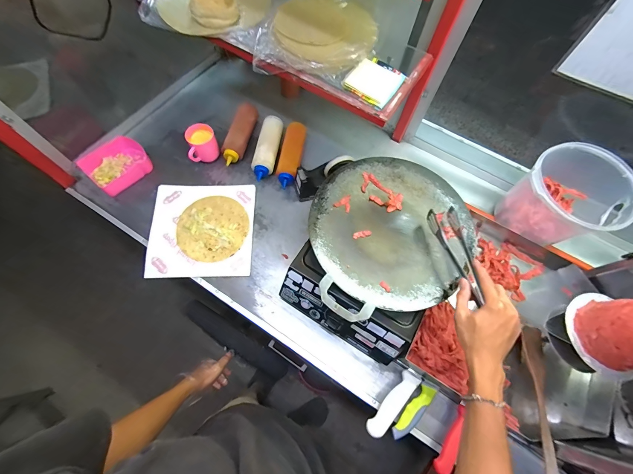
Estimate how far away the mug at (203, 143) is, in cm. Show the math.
Edge pixels: (201, 123), (201, 162)
Actual size ≈ 10.8 cm
Apparent size = 162 - 123 = 39 px
Focal length ≈ 280 px
Distance from the camera = focal length · actual size / apparent size = 280 · 10.8 / 39 = 77.5 cm
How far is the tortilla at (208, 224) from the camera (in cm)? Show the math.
Edge pixels: (176, 228), (249, 228)
Actual size ≈ 18.6 cm
Apparent size = 249 - 176 = 73 px
Distance from the camera = focal length · actual size / apparent size = 280 · 18.6 / 73 = 71.3 cm
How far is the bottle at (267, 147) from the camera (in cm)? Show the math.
Edge pixels: (275, 116), (258, 180)
Actual size ≈ 19.0 cm
Apparent size = √((275 - 258)² + (180 - 116)²) = 66 px
Distance from the camera = focal length · actual size / apparent size = 280 · 19.0 / 66 = 80.6 cm
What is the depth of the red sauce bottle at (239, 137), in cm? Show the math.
Edge pixels: (251, 104), (226, 165)
Actual size ≈ 19.0 cm
Apparent size = √((251 - 226)² + (165 - 104)²) = 66 px
Distance from the camera = focal length · actual size / apparent size = 280 · 19.0 / 66 = 80.6 cm
